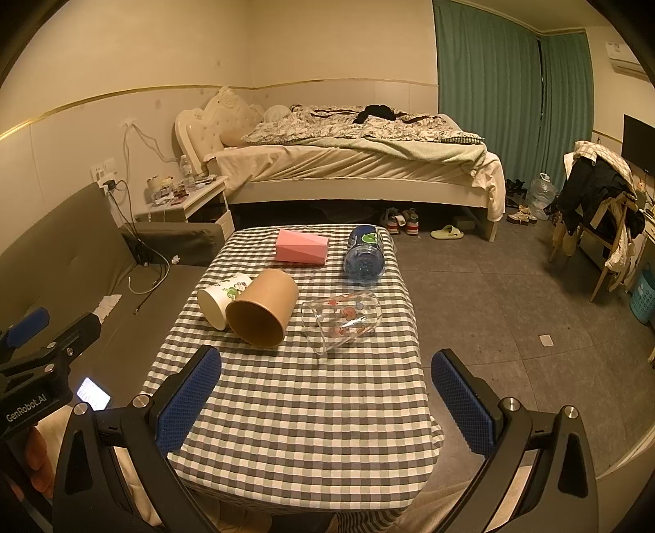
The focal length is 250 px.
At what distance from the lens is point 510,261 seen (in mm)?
1332

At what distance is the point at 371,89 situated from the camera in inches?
86.87

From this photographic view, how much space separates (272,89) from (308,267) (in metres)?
2.837

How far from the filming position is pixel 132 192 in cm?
102.0

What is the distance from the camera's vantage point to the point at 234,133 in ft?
5.224

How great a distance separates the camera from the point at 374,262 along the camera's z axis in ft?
1.409

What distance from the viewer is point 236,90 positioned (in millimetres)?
1900

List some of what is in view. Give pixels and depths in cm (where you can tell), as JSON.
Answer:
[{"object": "brown paper cup", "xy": [264, 308], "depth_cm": 30.1}, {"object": "blue water bottle", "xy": [363, 256]}, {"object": "checked tablecloth", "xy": [287, 410], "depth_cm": 26.9}, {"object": "pink box", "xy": [302, 246], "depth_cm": 47.4}, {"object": "white printed paper cup", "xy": [223, 297], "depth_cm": 34.6}, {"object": "clear glass cup", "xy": [342, 320]}]

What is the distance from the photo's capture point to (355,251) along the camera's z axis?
1.418 feet

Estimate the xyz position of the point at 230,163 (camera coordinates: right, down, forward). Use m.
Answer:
(-0.626, -0.723, 1.435)

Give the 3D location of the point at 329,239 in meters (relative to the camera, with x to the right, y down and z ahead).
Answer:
(0.005, -0.083, 0.576)

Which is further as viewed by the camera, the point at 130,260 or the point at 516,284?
the point at 516,284

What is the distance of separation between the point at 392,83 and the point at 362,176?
5.793 feet

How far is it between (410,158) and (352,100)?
1.643 m

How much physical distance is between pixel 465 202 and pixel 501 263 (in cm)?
45.3

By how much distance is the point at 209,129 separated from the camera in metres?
1.476

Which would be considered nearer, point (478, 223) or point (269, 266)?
point (269, 266)

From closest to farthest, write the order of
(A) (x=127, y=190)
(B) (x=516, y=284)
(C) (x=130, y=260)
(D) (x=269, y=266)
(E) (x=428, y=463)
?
1. (E) (x=428, y=463)
2. (D) (x=269, y=266)
3. (C) (x=130, y=260)
4. (A) (x=127, y=190)
5. (B) (x=516, y=284)
